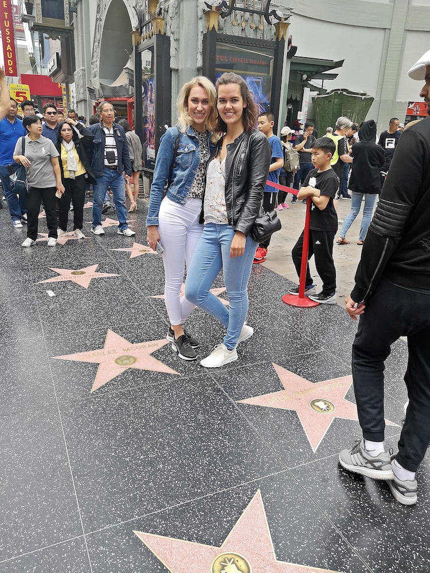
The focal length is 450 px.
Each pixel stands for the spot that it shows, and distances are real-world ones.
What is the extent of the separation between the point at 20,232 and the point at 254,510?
21.8 feet

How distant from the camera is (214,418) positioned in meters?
2.78

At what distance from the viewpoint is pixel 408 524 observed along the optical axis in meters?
2.04

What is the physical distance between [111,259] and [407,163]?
4884mm

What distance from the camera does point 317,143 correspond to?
4.39 metres

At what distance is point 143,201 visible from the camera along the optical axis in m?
10.8

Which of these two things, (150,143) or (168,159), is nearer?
(168,159)

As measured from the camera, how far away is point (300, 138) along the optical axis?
12.5 meters

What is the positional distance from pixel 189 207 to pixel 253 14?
342 inches

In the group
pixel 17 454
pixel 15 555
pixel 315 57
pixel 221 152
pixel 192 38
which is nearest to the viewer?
pixel 15 555

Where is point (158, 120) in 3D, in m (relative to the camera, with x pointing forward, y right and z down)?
(9.99, -1.27, -3.72)

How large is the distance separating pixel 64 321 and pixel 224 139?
7.58ft

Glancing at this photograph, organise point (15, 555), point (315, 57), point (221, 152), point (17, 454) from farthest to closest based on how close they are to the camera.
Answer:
point (315, 57) → point (221, 152) → point (17, 454) → point (15, 555)

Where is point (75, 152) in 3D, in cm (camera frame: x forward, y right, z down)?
(679, -213, -204)

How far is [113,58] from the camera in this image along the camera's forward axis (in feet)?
57.1

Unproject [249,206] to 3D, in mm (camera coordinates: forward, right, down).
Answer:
(2865, 223, -515)

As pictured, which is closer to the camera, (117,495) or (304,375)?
(117,495)

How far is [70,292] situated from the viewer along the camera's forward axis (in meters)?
4.89

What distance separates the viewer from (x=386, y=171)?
9.62m

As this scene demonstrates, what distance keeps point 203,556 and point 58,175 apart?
5.69 meters

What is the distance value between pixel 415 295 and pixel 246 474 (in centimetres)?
125

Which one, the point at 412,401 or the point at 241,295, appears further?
the point at 241,295
